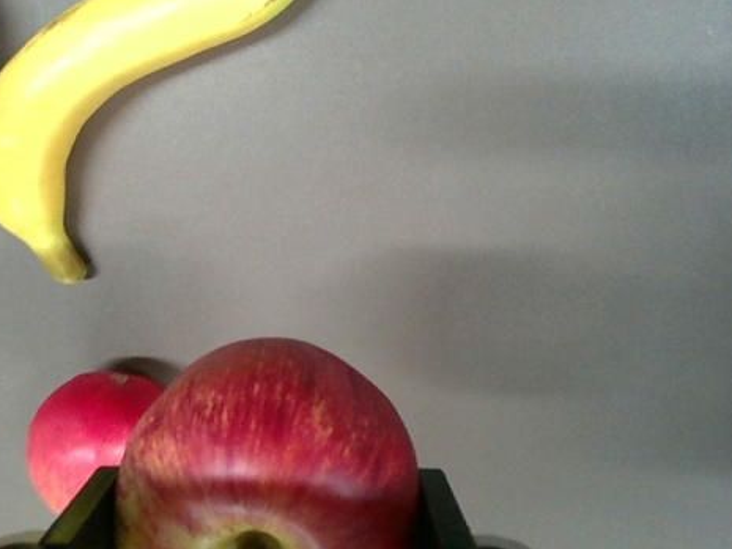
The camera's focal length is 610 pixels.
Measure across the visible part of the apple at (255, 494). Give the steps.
Real size: about 6.7 cm
Edges: (117, 494), (417, 494)
Size in pixels = 417 - 117 = 300 px
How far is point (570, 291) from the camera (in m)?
0.30
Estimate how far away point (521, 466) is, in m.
0.33
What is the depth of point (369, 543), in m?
0.13
